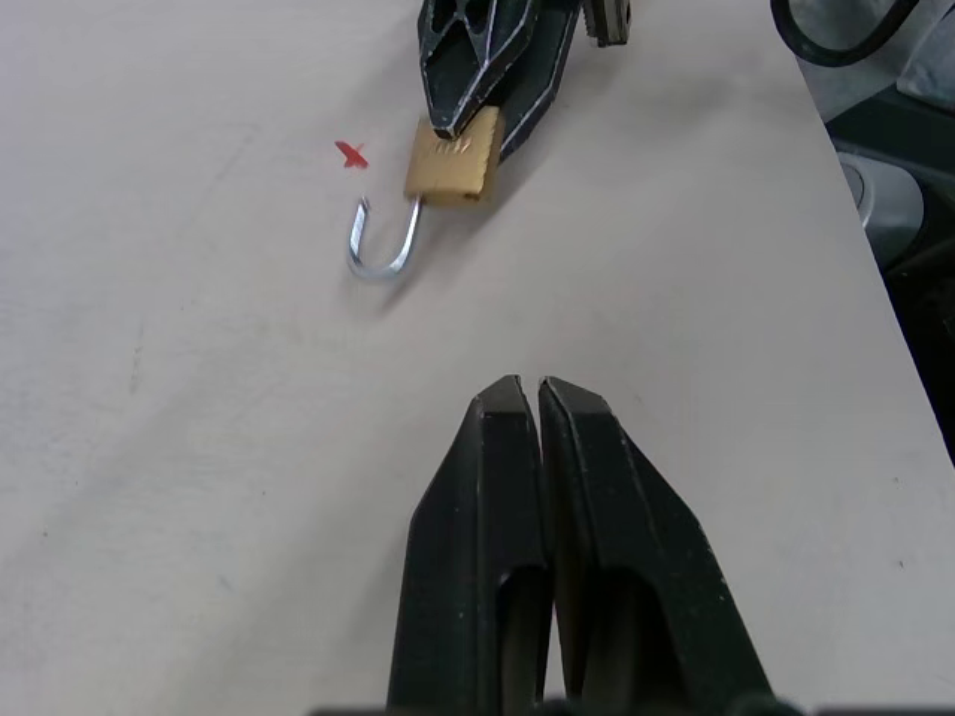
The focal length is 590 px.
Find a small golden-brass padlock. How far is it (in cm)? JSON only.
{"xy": [452, 172], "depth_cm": 15.6}
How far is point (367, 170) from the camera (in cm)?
18.2
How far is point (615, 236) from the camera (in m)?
0.17
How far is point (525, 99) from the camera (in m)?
0.16
